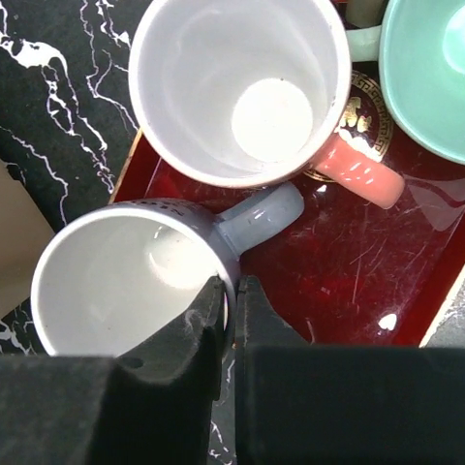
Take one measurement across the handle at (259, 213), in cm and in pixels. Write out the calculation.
Real size ≈ 1.8 cm
Edge pixels: (250, 197), (273, 235)
Apparent size = √((273 - 250)² + (235 - 197)²) = 44 px
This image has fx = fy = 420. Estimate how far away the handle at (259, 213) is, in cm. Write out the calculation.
Distance = focal length · real size / apparent size = 420 · 1.8 / 44 = 17.2 cm
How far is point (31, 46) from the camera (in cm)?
23.7
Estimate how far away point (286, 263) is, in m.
0.218
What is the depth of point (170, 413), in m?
0.050
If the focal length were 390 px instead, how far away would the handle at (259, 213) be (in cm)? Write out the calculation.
Distance = focal length · real size / apparent size = 390 · 1.8 / 44 = 16.0 cm
